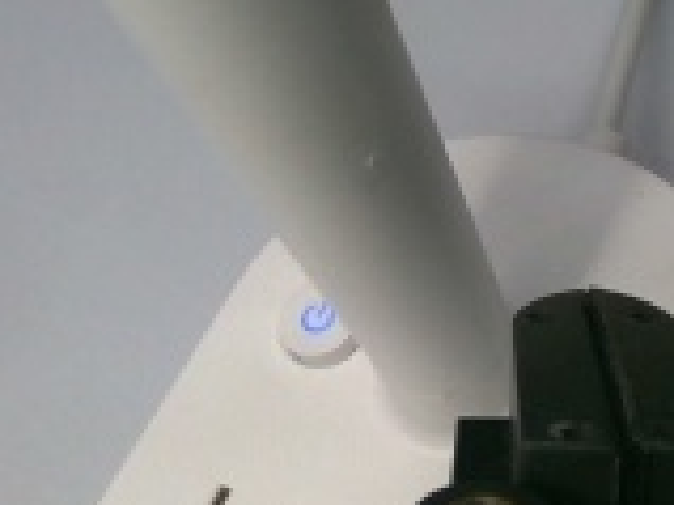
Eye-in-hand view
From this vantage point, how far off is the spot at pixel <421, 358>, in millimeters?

It's roughly 119 millimeters from the lens.

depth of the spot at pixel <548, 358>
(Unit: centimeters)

About 8.6 centimeters from the camera.

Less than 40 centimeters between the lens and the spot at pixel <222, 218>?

Yes.

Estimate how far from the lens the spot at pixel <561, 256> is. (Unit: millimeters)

I'd say 157 millimeters.

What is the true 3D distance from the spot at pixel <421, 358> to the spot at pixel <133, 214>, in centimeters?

I'd say 13.3 centimeters.

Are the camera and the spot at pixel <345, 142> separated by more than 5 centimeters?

Yes.

